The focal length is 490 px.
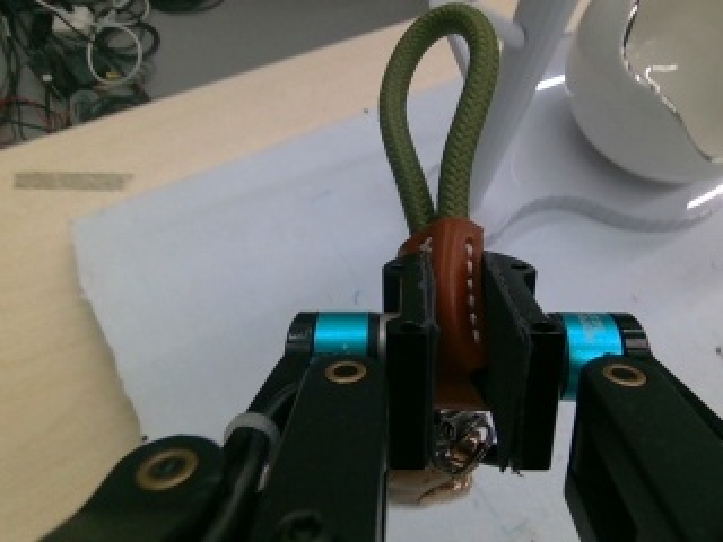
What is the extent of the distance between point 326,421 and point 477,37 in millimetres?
89

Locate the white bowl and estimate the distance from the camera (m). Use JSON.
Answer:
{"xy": [708, 86], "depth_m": 0.297}

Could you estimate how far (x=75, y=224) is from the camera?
11.52 inches

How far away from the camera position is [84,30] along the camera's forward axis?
1165mm

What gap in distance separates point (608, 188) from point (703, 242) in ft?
0.248

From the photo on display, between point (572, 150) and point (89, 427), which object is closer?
point (89, 427)

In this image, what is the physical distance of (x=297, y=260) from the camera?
0.287m

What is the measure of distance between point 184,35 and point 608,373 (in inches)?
53.97

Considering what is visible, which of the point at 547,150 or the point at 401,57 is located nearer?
the point at 401,57

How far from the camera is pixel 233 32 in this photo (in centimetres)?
123.1

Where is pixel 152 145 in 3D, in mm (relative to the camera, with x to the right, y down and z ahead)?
(-138, -83, 339)

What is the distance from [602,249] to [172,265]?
257mm

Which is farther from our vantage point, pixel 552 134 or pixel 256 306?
pixel 552 134

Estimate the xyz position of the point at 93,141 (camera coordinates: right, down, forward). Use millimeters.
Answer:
(-175, -86, 339)

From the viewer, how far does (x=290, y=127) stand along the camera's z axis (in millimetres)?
349

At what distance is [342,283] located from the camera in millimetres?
283

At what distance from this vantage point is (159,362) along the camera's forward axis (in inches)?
10.34

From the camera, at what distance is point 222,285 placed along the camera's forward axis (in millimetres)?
280
